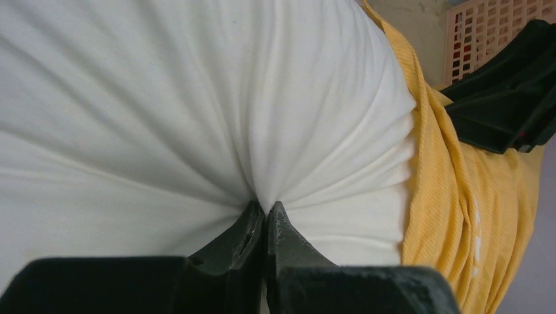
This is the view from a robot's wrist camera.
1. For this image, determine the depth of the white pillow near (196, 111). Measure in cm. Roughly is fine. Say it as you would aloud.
Thirteen centimetres.
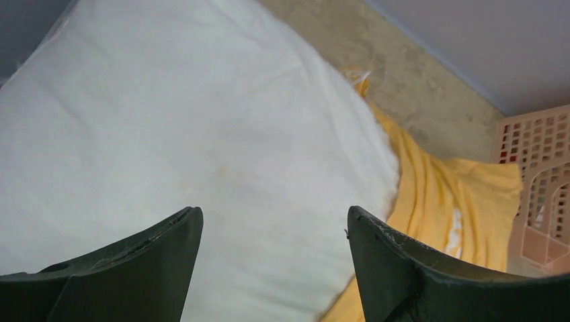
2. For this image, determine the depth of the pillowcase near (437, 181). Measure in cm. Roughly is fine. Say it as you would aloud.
Thirty-four centimetres.
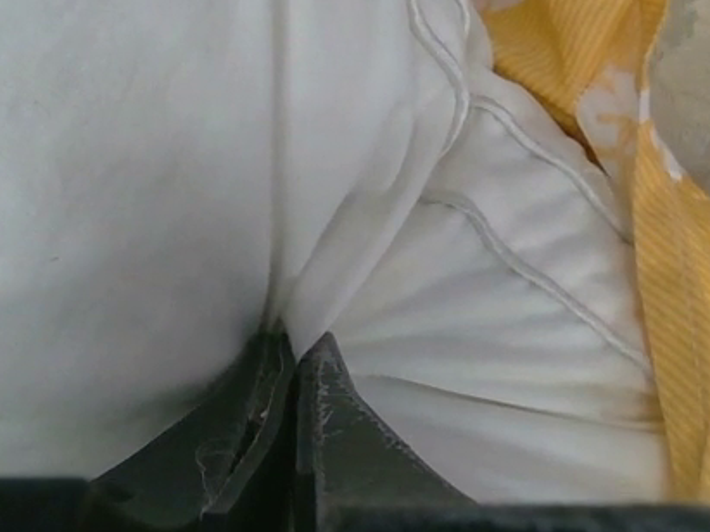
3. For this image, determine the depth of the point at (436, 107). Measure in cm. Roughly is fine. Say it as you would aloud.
Sixteen centimetres.
